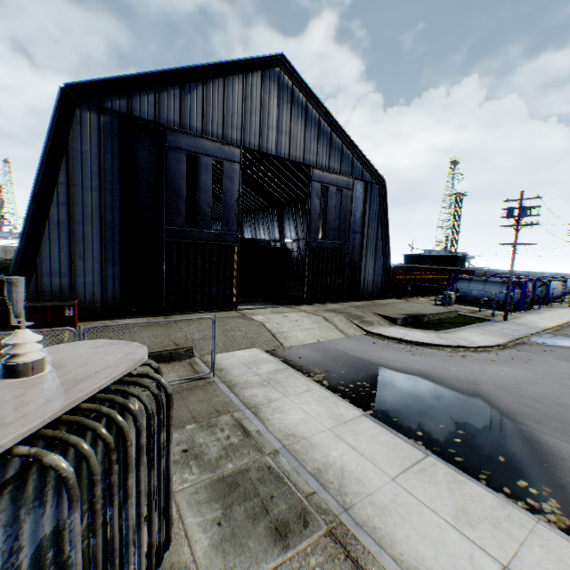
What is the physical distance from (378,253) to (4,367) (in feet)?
88.4

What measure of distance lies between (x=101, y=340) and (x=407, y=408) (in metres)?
8.52

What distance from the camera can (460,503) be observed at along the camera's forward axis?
516cm

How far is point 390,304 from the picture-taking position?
82.3 ft

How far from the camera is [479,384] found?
10.8 m

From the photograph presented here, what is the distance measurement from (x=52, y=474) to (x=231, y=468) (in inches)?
155

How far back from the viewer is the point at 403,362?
1273 cm

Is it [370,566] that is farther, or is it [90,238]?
[90,238]

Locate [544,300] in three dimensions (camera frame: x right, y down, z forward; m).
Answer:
(30.72, 1.84, 33.72)

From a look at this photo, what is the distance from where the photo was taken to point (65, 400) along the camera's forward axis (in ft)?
8.23

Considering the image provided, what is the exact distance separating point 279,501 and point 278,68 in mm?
23052

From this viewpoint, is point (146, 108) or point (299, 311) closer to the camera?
point (146, 108)

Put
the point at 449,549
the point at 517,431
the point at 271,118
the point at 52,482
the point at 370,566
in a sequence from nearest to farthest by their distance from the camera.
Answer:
1. the point at 52,482
2. the point at 370,566
3. the point at 449,549
4. the point at 517,431
5. the point at 271,118

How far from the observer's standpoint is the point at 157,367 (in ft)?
13.5

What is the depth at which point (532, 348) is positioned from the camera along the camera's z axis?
52.3 ft

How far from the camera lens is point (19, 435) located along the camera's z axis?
2.07 meters

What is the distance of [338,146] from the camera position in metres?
22.7

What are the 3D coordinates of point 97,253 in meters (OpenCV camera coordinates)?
(-9.59, -1.62, 14.59)

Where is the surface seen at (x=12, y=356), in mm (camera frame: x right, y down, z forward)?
(-2769, 727, 2891)

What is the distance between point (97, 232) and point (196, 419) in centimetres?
1185

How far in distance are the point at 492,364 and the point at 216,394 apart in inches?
486

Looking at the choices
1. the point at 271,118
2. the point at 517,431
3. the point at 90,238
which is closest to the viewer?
the point at 517,431

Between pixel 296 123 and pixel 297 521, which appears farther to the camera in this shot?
pixel 296 123
